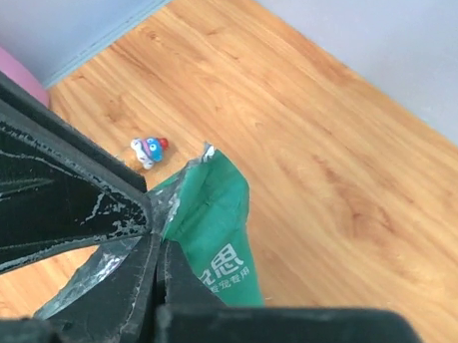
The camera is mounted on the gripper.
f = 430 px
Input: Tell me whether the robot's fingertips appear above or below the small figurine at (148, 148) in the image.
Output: Below.
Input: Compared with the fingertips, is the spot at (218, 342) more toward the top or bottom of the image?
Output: Bottom.
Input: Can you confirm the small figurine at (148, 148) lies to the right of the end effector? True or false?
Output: False.
